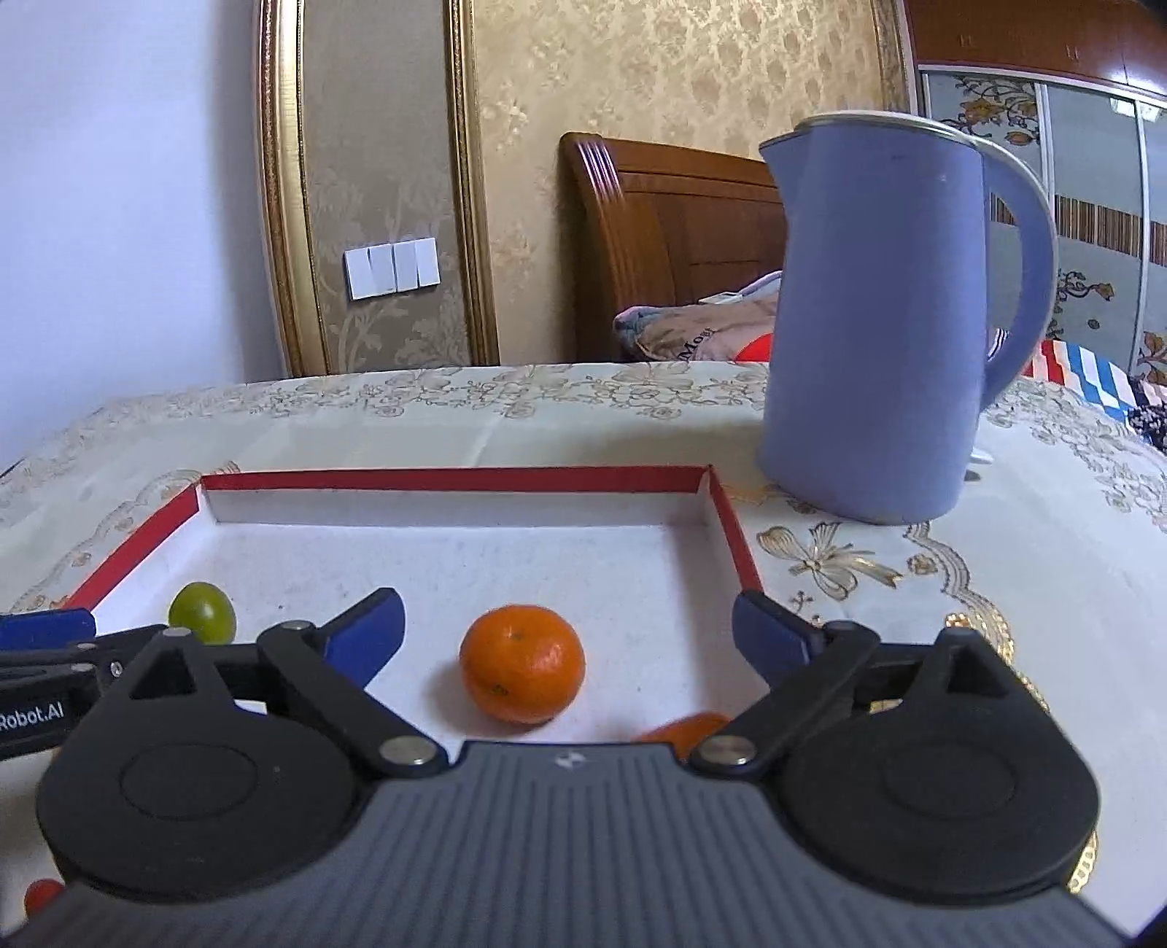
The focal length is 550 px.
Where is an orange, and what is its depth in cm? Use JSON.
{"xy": [522, 662], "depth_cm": 17.2}
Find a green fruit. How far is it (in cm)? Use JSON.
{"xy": [202, 612], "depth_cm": 19.7}
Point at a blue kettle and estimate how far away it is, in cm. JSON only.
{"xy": [883, 328], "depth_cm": 25.4}
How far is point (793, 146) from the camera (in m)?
0.26
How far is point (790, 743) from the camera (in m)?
0.06
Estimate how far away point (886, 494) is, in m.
0.28
